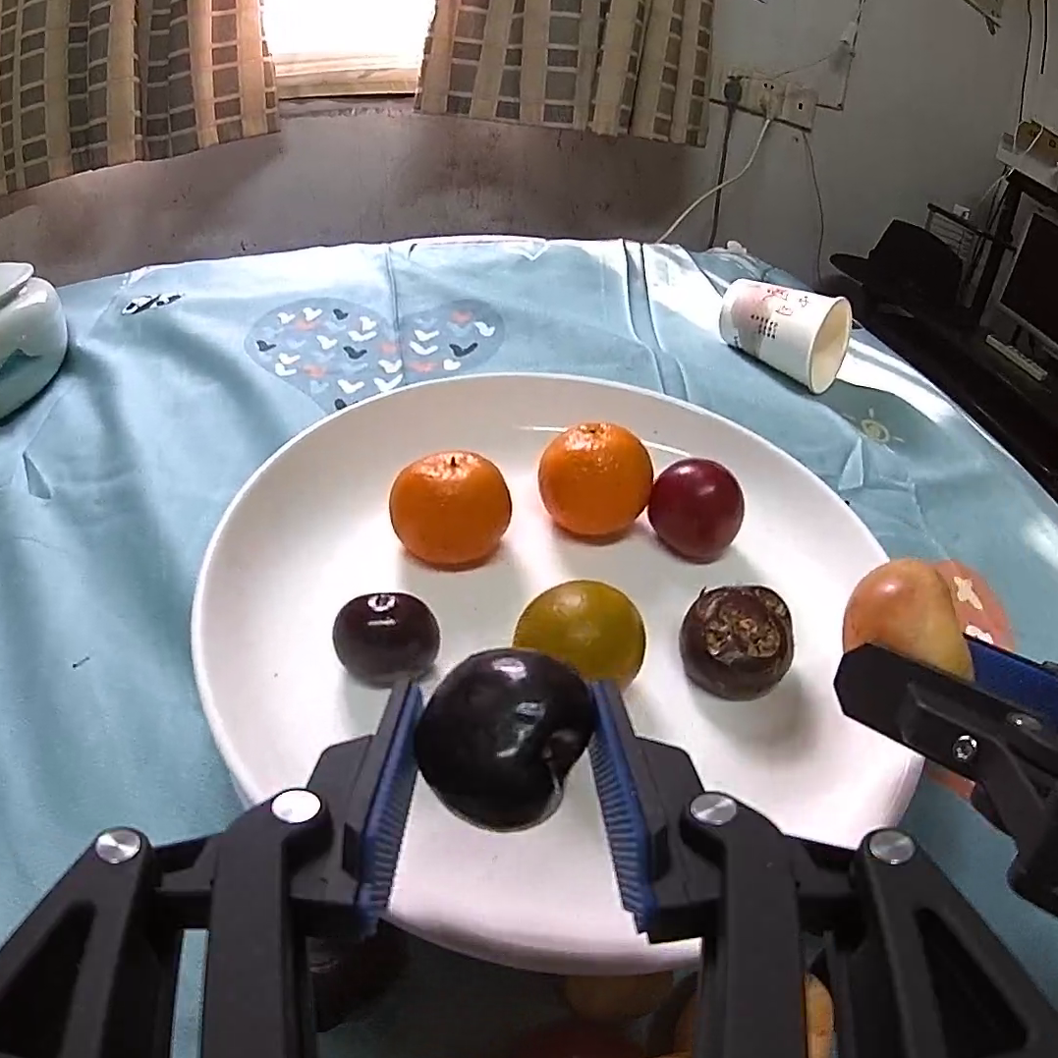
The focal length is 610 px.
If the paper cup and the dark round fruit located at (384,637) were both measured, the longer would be the paper cup.
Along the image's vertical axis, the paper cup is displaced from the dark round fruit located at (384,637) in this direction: up.
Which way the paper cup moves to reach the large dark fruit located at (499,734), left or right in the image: left.
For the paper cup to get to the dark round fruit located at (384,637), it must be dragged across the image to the left.
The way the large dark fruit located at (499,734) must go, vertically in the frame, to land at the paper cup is up.
